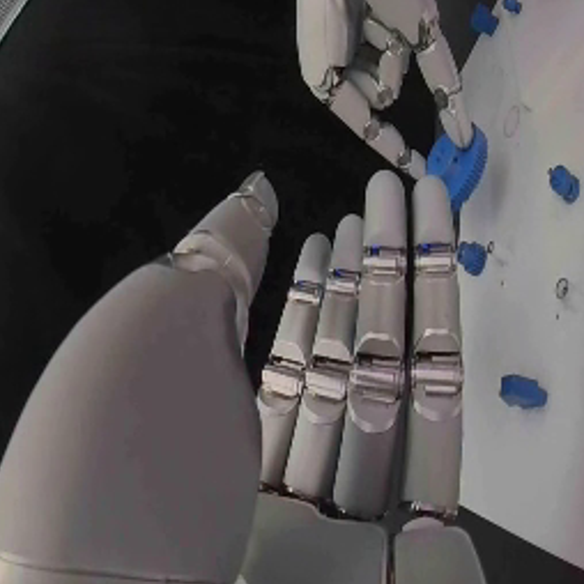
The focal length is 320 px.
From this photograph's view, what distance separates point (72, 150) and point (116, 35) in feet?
1.082

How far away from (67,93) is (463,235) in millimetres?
935

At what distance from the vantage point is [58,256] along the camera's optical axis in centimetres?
55.3

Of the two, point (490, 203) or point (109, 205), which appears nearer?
point (490, 203)

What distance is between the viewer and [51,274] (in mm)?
543

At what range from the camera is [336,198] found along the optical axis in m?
0.643

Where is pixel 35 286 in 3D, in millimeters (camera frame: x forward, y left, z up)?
(534, 551, 16)

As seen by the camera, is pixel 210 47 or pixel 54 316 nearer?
pixel 54 316

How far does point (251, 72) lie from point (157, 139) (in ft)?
0.814

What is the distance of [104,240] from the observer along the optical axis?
567 millimetres

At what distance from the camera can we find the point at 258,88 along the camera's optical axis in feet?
2.140

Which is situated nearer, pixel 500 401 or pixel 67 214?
pixel 500 401

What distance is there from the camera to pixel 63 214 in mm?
576

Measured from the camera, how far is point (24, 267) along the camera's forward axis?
0.542m

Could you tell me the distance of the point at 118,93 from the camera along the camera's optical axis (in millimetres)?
649

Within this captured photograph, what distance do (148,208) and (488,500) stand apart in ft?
2.093

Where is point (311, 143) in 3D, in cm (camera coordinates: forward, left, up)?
(63.3, -4.6, 24.3)

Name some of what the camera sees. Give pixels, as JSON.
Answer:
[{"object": "gear", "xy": [456, 168]}]
